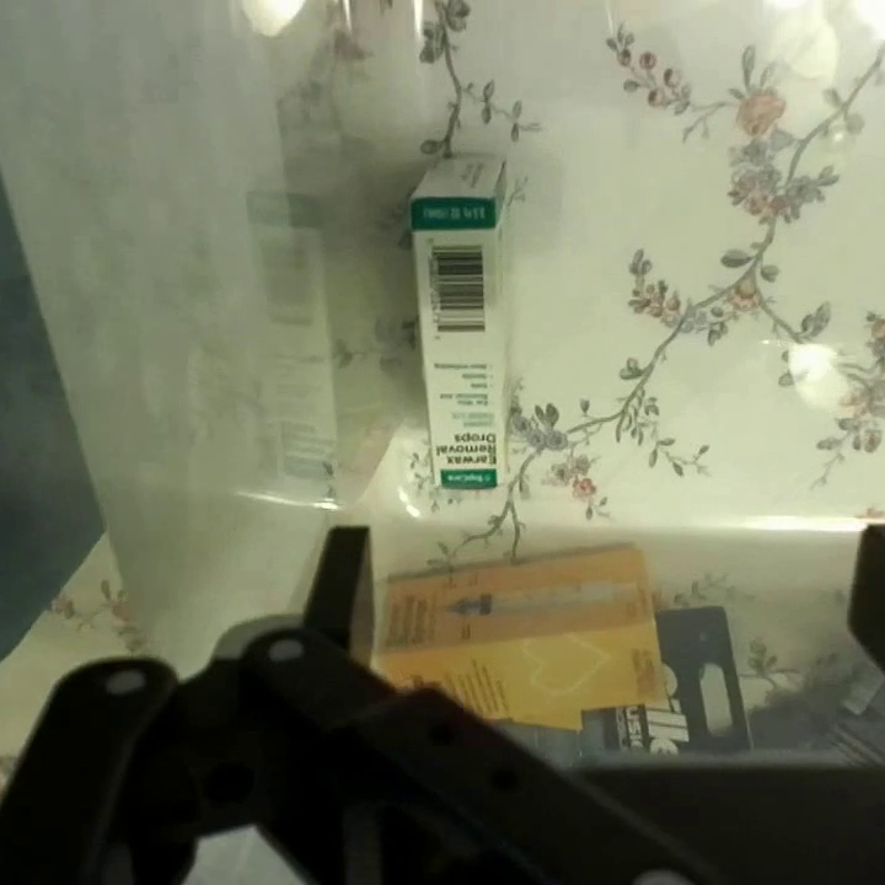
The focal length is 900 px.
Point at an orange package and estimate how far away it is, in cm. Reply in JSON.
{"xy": [525, 632], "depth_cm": 35.7}
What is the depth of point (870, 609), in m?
0.16
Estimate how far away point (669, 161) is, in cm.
30.3
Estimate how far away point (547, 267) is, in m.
0.33
